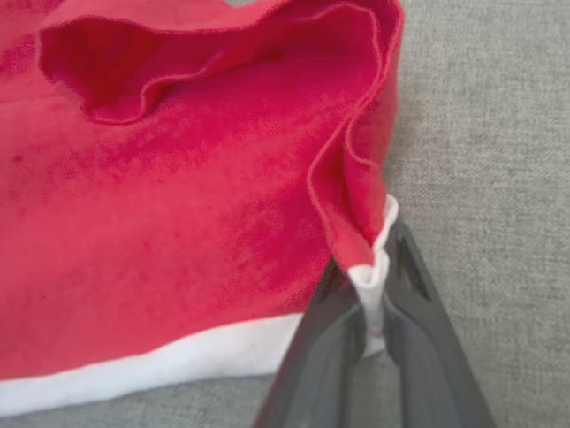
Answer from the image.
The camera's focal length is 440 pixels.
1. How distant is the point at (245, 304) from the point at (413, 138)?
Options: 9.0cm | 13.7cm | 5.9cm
5.9cm
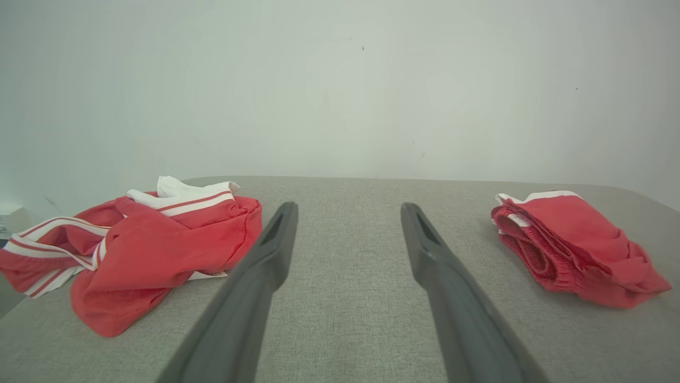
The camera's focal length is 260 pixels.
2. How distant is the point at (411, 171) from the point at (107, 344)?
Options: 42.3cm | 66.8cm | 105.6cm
66.8cm
